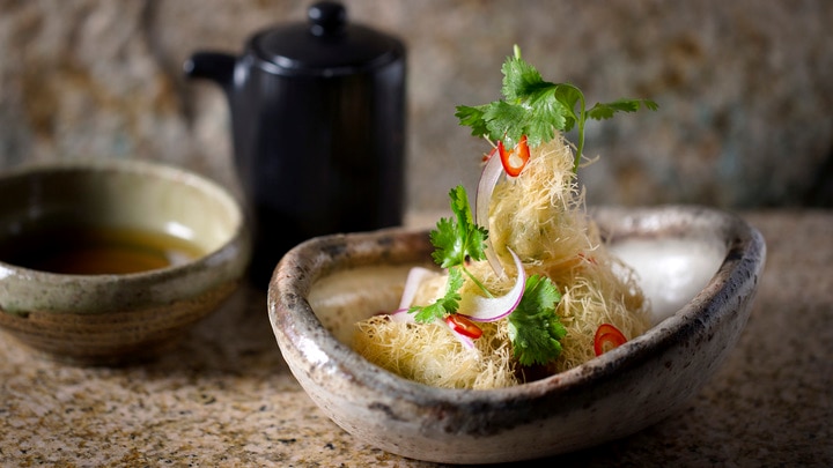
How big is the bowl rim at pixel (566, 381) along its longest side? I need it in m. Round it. Approx. 0.17 meters.
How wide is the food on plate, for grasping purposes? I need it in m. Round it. Approx. 0.11 meters.
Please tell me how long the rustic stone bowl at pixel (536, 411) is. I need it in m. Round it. Approx. 0.16 meters.
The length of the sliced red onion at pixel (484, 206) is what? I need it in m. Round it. Approx. 0.04 meters.
